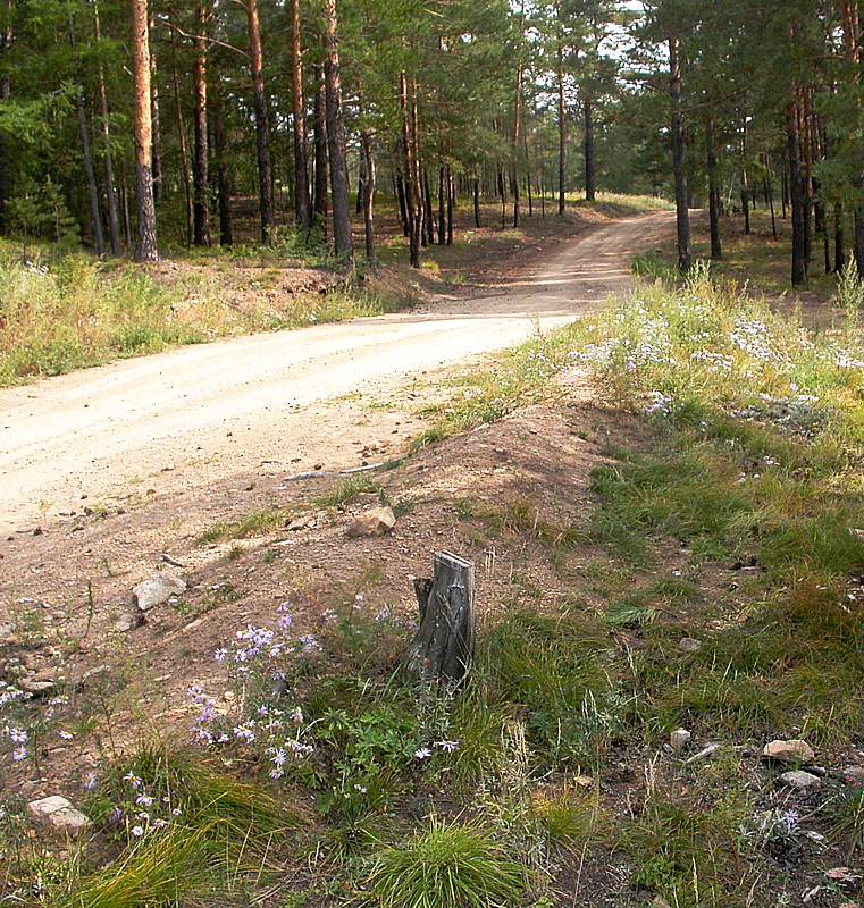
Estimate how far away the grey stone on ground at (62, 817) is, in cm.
305.5
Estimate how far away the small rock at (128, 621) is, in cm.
478.1
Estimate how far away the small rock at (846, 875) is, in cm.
304.3
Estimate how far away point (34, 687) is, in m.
4.184
